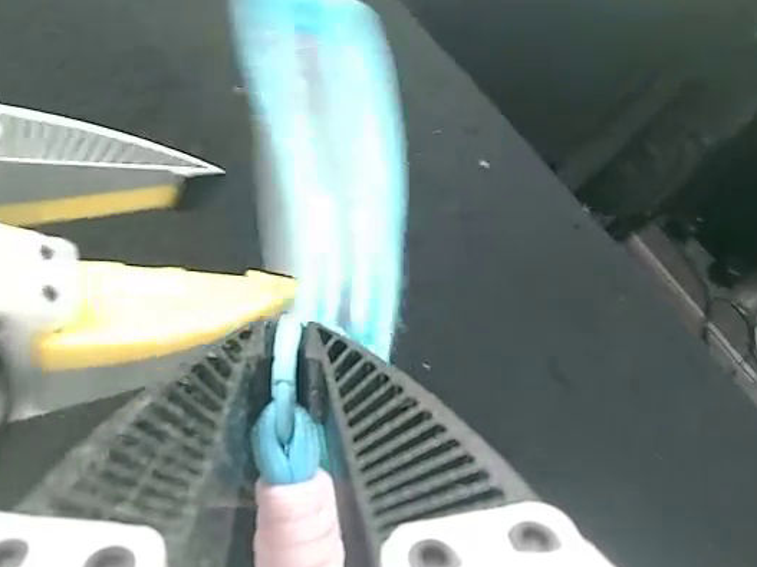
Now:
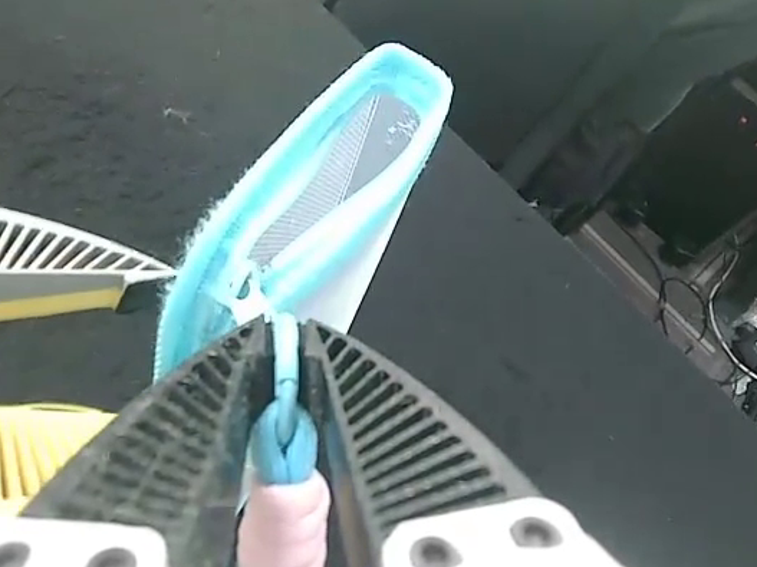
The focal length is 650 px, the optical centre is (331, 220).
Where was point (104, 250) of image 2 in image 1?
moved
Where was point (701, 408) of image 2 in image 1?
[743, 431]
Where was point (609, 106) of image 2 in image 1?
[675, 116]
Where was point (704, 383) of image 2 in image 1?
[749, 407]
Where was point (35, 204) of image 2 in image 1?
hidden
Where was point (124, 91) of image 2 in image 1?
[195, 64]
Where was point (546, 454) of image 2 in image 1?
[581, 460]
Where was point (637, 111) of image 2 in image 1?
[703, 123]
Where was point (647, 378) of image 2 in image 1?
[690, 395]
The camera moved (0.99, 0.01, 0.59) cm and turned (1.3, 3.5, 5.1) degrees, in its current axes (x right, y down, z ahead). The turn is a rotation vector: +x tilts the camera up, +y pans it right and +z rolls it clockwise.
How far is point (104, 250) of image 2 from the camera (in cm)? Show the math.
Same point in image 1: it moved, so can't triangulate
Estimated depth ≈ 17.2 cm
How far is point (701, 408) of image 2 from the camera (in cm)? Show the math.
Same point in image 1: (743, 431)
Lens distortion: small
Without the rotation = (743, 431) rotated by (-1.3, -3.5, -5.1) degrees = (709, 405)
Shift in x = 709 − 701 = 8 px, too small to triangulate
Estimated depth ≈ 45.1 cm
